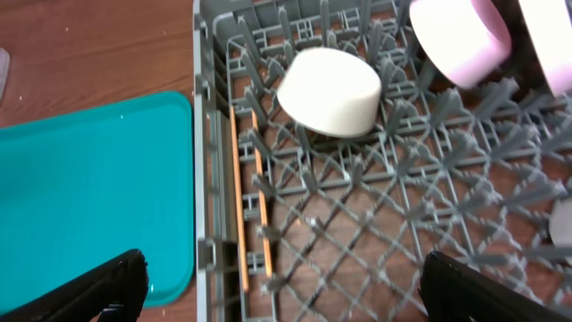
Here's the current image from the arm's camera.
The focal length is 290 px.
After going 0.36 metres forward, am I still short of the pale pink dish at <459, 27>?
Nope.

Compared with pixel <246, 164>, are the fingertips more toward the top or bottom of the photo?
The fingertips are nearer the bottom of the photo than pixel <246, 164>.

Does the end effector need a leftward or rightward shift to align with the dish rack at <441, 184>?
That's right.

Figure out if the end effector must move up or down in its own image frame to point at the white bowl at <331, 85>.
Up in the wrist-cam view.

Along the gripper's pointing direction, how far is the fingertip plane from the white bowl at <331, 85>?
Around 0.214 metres to go.

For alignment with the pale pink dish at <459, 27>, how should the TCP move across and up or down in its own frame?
Correction is 0.167 metres to the right and 0.072 metres up.

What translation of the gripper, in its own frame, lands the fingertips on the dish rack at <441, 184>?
Using the gripper's own axes, the move from the fingertips to the dish rack at <441, 184> is 0.182 metres to the right, 0.094 metres down and 0.222 metres forward.

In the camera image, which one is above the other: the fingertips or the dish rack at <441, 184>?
The dish rack at <441, 184> appears above the fingertips in the camera image.

